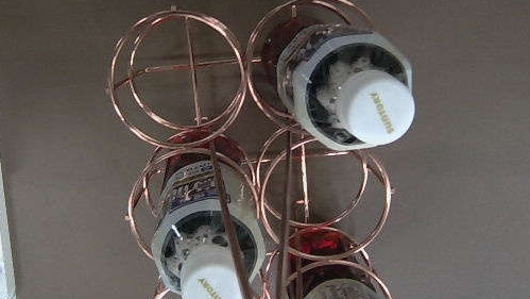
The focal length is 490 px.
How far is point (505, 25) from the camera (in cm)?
41.3
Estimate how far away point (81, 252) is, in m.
0.480
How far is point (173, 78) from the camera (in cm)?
44.3
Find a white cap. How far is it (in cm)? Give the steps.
Position in the image: (374, 104)
Edge pixels: (339, 89), (410, 124)
Size in the image = sqrt((410 - 339)**2 + (124 - 89)**2) = 79 px
True size ~ 3.8 cm
Depth = focal length * true size / size in the image = 490 * 3.8 / 79 = 23.6 cm
